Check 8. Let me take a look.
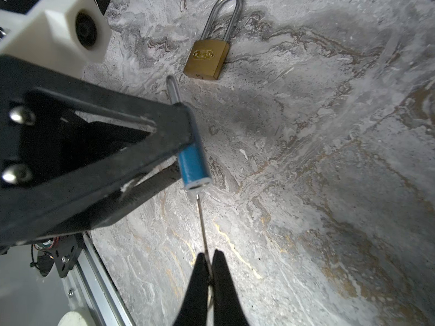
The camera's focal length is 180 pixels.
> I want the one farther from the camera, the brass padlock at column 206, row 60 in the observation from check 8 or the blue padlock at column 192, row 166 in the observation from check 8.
the brass padlock
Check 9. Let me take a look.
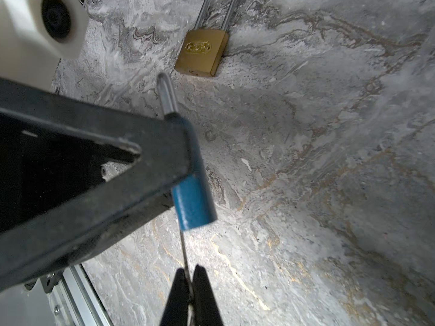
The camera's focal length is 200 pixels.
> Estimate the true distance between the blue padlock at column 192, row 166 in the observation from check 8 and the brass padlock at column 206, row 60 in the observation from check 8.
approx 7.9 in
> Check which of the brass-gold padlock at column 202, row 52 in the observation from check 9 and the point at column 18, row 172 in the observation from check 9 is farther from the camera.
The brass-gold padlock at column 202, row 52 in the observation from check 9 is the more distant one.
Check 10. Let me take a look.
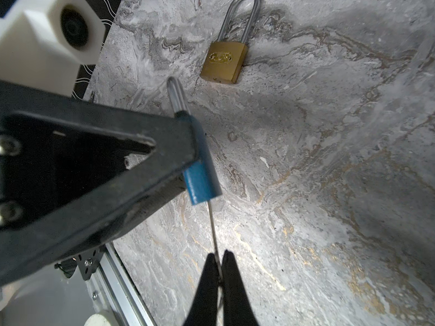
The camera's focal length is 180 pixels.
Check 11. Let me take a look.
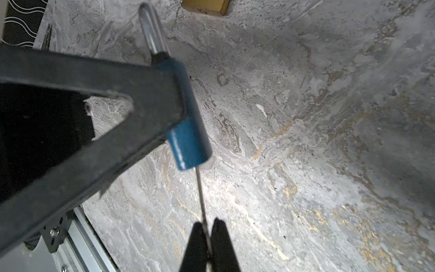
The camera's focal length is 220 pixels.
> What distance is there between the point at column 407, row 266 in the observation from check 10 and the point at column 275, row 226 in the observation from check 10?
That's roughly 3.7 in.
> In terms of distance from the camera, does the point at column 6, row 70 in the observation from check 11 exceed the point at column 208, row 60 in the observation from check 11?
No.
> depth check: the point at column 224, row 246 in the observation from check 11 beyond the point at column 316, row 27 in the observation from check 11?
No.
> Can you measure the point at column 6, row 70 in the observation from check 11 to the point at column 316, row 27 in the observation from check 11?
7.8 in or so.
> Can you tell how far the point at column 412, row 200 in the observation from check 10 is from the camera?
Close to 5.2 in.
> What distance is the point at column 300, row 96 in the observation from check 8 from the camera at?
7.3 in from the camera.
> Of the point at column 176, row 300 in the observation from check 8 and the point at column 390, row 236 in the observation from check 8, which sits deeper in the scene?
Probably the point at column 176, row 300 in the observation from check 8.
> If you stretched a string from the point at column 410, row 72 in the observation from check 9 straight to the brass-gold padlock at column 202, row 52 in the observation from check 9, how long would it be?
That's roughly 6.8 in.
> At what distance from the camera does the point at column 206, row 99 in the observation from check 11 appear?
Around 9.1 in.
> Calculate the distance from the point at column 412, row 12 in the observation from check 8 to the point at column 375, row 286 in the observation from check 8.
~8.1 in
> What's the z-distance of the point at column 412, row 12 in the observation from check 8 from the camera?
The depth is 6.1 in.
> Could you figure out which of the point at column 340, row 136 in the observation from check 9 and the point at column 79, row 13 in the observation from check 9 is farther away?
That would be the point at column 340, row 136 in the observation from check 9.
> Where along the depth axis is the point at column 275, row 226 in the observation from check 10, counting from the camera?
7.2 in.
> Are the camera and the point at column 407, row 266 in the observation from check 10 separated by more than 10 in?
No.
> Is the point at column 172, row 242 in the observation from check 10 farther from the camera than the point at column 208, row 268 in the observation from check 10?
Yes.
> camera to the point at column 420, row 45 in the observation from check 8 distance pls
The point at column 420, row 45 in the observation from check 8 sits about 5.9 in away.
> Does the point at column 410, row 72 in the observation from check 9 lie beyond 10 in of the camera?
No.
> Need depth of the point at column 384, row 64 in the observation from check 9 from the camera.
Maybe 6.6 in.
